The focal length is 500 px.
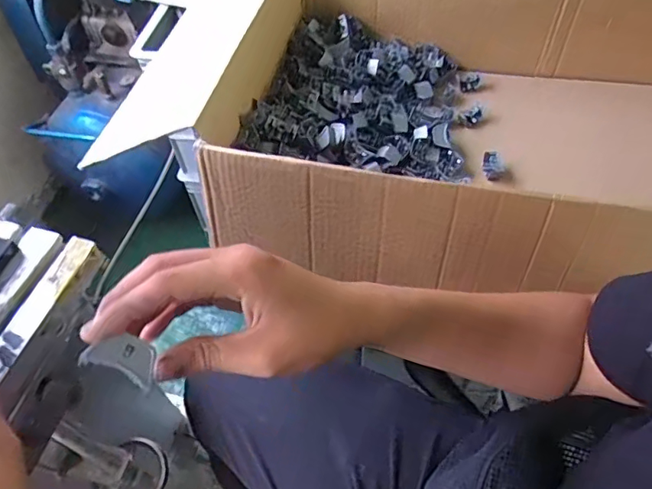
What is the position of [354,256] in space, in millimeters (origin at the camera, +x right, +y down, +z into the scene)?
(30, 13, 535)

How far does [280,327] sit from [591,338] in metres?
0.249

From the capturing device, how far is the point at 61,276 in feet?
1.122

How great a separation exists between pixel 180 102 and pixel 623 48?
0.785 metres

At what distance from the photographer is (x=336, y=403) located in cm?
53.2

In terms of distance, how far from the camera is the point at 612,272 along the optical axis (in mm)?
468

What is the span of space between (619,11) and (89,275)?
2.477 feet

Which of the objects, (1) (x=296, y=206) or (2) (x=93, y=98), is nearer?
(1) (x=296, y=206)

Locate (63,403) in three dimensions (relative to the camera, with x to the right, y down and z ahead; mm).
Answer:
(-190, 116, 361)

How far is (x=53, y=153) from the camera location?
1.220 metres

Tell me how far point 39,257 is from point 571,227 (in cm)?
43.6

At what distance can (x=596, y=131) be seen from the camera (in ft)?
2.816

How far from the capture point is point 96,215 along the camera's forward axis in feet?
5.266

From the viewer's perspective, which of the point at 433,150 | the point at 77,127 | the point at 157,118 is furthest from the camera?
the point at 77,127

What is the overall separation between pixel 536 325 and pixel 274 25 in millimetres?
699

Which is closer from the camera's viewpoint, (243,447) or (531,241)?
(531,241)

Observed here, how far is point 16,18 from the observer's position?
115.9 centimetres

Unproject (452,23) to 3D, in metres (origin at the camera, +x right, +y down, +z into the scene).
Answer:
(0.212, -0.370, 0.832)

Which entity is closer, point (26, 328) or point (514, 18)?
point (26, 328)

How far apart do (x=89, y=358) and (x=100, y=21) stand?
1.236 meters

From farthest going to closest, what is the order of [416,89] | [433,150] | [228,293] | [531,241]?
[416,89] > [433,150] > [531,241] > [228,293]

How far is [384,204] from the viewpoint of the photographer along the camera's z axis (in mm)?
483

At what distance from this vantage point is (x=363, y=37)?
793 millimetres
